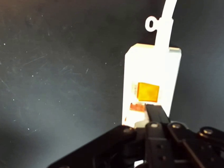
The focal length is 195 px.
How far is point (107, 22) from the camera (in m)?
0.21
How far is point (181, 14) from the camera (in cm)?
18.8
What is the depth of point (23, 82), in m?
0.30
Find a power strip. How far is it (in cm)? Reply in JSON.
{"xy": [151, 67], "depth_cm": 19.0}
